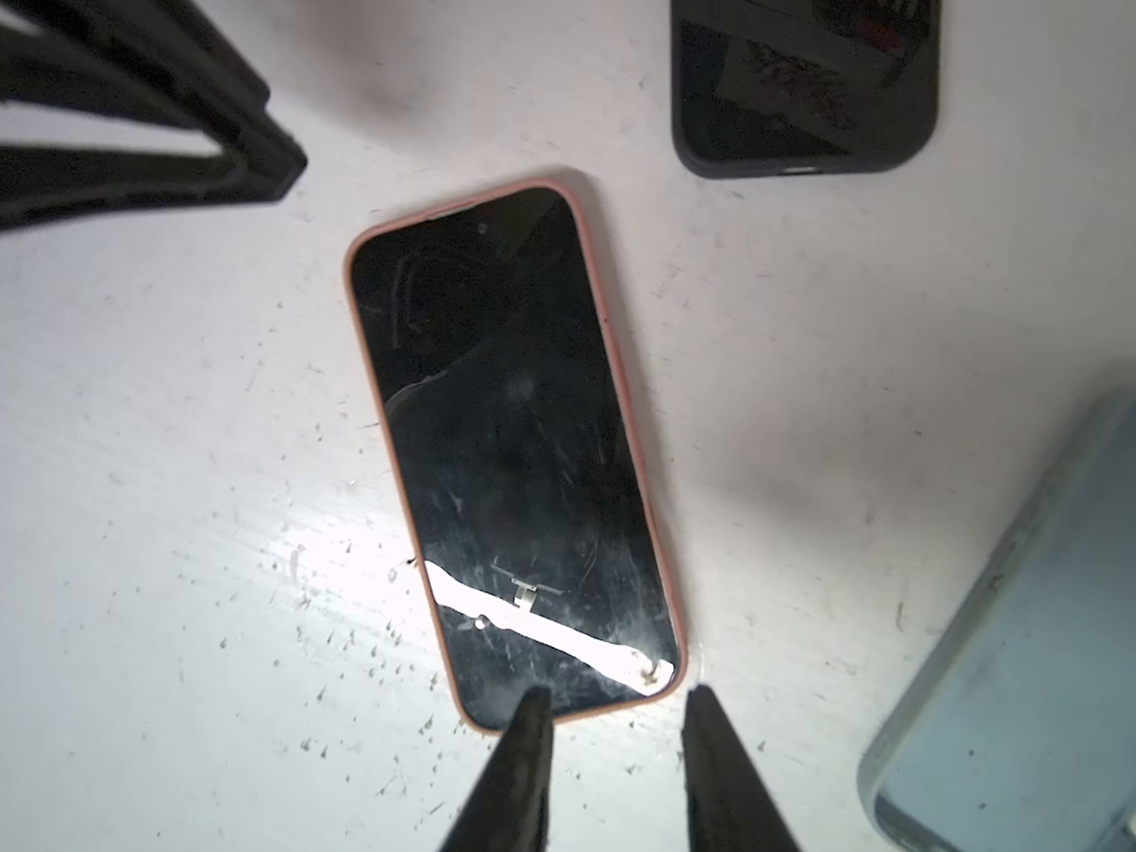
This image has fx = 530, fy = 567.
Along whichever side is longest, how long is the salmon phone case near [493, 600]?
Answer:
Along its longest axis, the salmon phone case near [493, 600] measures 0.150 meters.
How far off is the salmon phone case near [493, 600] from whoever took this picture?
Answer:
The salmon phone case near [493, 600] sits 0.163 meters from the camera.
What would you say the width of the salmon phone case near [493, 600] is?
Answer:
The span of the salmon phone case near [493, 600] from edge to edge is 0.074 meters.
